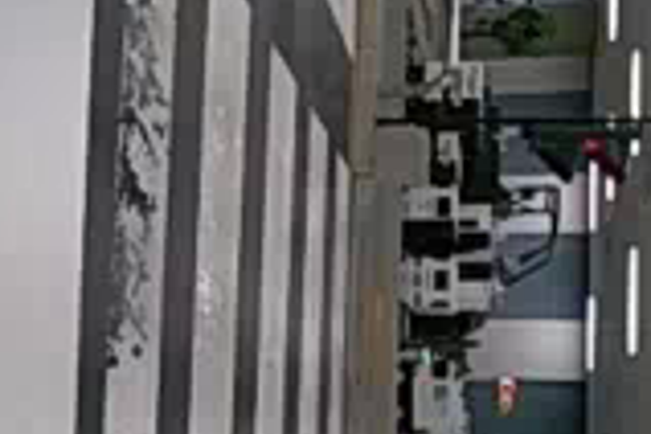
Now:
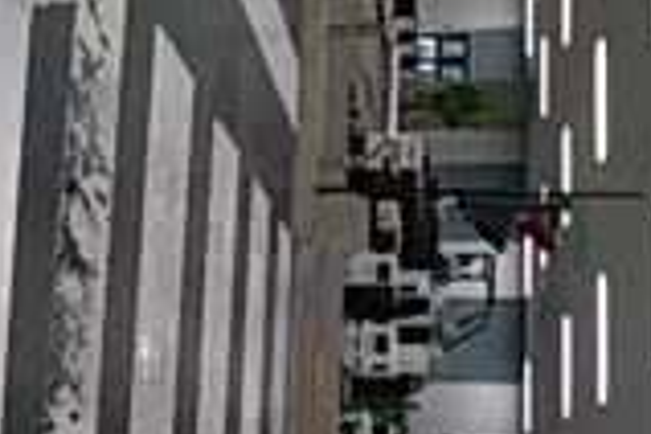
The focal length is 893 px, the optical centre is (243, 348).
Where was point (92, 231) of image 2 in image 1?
[150, 163]
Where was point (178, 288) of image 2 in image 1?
[237, 223]
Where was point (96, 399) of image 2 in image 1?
[157, 336]
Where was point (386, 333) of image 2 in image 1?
[446, 269]
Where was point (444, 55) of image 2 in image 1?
out of view
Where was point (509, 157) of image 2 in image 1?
[574, 85]
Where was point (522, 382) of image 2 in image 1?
[585, 318]
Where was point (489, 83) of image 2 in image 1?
[553, 7]
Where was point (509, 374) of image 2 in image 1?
[572, 310]
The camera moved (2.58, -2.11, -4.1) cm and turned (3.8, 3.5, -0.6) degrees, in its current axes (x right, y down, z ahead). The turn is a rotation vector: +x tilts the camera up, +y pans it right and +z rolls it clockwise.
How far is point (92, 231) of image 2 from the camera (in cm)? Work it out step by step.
Same point in image 1: (150, 163)
Lens distortion: small
Without the rotation = (150, 163) rotated by (-3.8, -3.5, 0.6) degrees = (97, 222)
Disparity in y = 222 - 231 = -9 px, too small to triangulate
Depth ~ 288.4 cm
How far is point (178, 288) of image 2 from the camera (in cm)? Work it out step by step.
Same point in image 1: (237, 223)
Lens distortion: small
Without the rotation = (237, 223) rotated by (-3.8, -3.5, 0.6) degrees = (184, 282)
Disparity in x = 184 - 178 = 6 px, too small to triangulate
Depth ~ 383.6 cm
